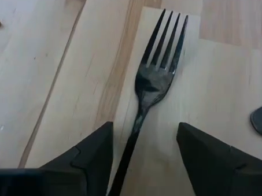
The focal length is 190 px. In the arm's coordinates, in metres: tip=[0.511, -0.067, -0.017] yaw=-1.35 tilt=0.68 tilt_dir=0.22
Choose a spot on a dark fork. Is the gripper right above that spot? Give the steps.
Dark fork: pixel (151, 85)
Where the gripper would land: (147, 130)
Offset right in the image ≈ 0.003 m
Offset up in the image ≈ 0.025 m
Image right, in the arm's axes = (cos(yaw), sin(yaw)) = (cos(-1.35), sin(-1.35)) = (0.219, -0.976)
Image up, in the arm's axes = (-sin(yaw), cos(yaw)) = (0.976, 0.219)
Move = offset right × image right + offset up × image up = 0.003 × (0.219, -0.976) + 0.025 × (0.976, 0.219) = (0.025, 0.003) m
Target = tip + move = (0.511, -0.067) + (0.025, 0.003) = (0.536, -0.064) m
Distance to move = √(0.025² + 0.003²) = 0.025 m
Lined up (within 0.02 m)? 0.025 ≥ 0.02, so no
